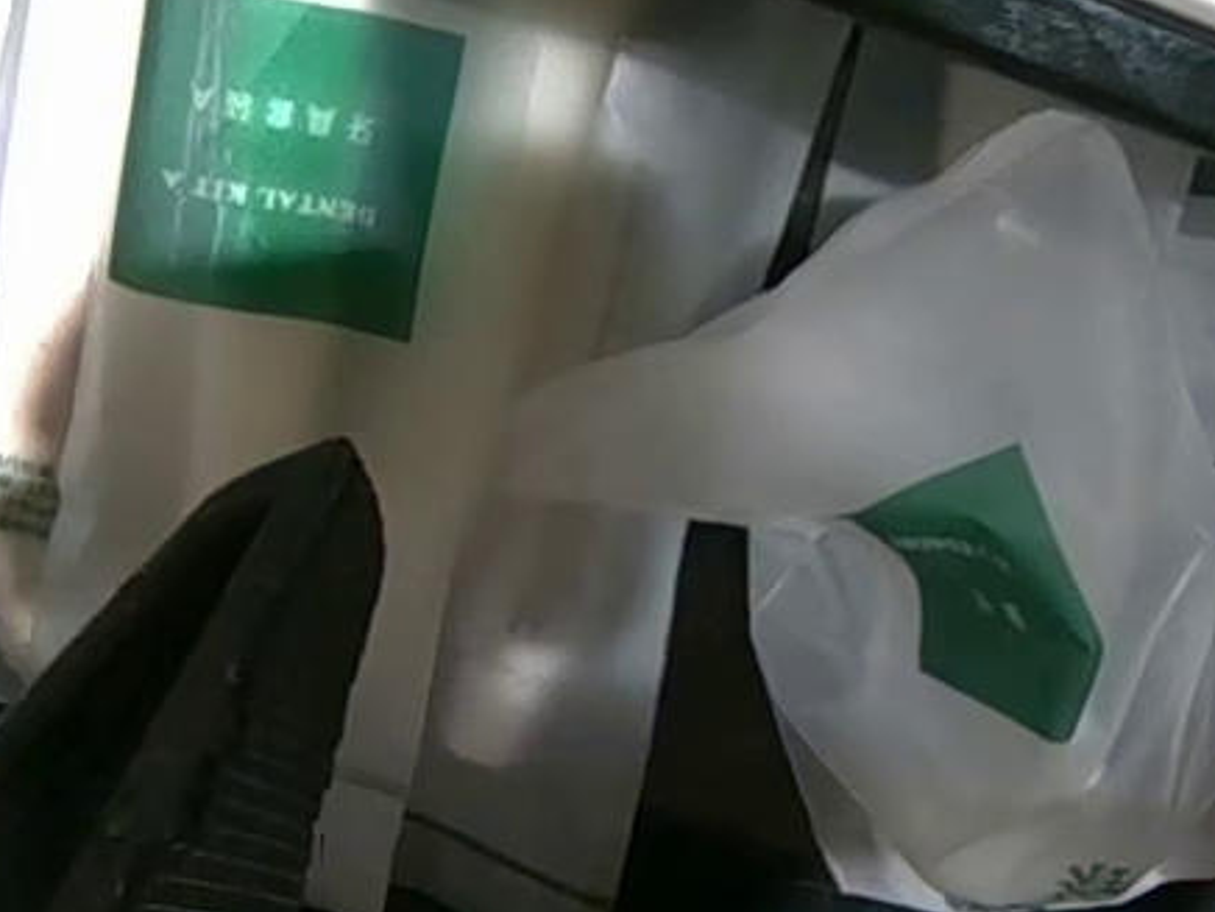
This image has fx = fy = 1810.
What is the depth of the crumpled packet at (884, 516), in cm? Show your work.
Physical span ≈ 6.7 cm
Edges: (800, 268), (1019, 909)
Apparent span = √((1019 - 800)² + (909 - 268)²) = 677 px
Depth = focal length × physical span / apparent span = 1810 × 6.7 / 677 = 17.9 cm
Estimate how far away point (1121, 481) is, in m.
0.16
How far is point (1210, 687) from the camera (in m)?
0.17
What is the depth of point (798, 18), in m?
0.16
